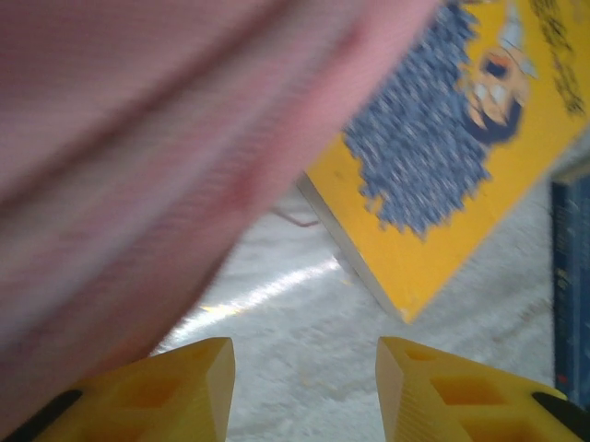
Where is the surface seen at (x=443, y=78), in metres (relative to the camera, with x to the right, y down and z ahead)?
(0.062, -0.061, 0.154)

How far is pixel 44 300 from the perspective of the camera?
11.1 cm

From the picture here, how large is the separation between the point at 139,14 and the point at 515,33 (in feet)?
0.535

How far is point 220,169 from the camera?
0.129m

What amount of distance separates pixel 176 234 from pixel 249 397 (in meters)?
0.081

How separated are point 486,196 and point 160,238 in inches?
6.03

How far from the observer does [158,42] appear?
0.115 meters

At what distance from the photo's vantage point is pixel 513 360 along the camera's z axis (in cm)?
24.0

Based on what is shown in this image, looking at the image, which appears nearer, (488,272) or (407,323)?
(407,323)

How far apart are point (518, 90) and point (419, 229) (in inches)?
3.38

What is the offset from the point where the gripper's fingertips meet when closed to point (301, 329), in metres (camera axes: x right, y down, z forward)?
(0.000, 0.013, 0.069)

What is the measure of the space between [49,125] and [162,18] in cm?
4.8

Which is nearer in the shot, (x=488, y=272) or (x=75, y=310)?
(x=75, y=310)

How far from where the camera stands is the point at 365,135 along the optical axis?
14.5cm

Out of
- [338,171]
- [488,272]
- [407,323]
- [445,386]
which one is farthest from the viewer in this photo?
[488,272]

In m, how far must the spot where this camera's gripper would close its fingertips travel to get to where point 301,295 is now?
0.066

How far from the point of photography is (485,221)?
18.4 cm

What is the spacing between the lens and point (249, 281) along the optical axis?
14.7cm

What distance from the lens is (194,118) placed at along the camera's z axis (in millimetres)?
122

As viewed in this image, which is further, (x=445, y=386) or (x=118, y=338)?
(x=118, y=338)

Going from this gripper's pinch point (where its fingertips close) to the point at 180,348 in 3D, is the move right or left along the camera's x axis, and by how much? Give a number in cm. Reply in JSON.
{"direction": "left", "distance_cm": 2.9}

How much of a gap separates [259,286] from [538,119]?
165 mm

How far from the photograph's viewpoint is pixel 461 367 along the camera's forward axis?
0.072 m

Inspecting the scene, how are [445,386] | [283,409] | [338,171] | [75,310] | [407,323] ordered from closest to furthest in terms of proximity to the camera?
[445,386] → [75,310] → [338,171] → [283,409] → [407,323]

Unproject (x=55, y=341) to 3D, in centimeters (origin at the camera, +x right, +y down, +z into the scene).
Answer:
(-7.8, 3.8, 11.4)

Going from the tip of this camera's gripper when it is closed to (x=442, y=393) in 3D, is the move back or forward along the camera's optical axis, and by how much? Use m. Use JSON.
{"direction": "back", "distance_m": 0.022}

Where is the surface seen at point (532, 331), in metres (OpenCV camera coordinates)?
(0.158, 0.075, 0.243)
